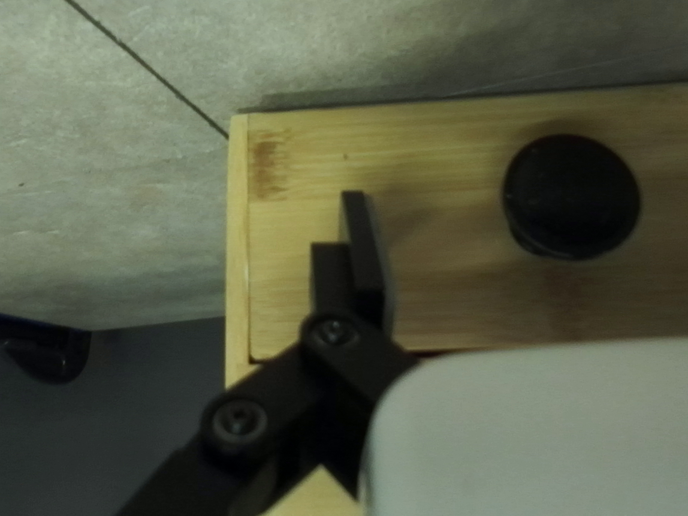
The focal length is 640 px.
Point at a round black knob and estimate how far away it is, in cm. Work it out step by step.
Location: (572, 196)
Endpoints: (501, 197), (640, 197)
Size in pixels = 640 - 501 = 139 px
Physical size ≈ 3.3 cm
Depth = focal length * physical size / size in pixels = 640 * 3.3 / 139 = 15.2 cm
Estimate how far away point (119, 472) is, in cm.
57.6
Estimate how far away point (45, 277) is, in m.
0.408
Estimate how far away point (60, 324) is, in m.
0.561
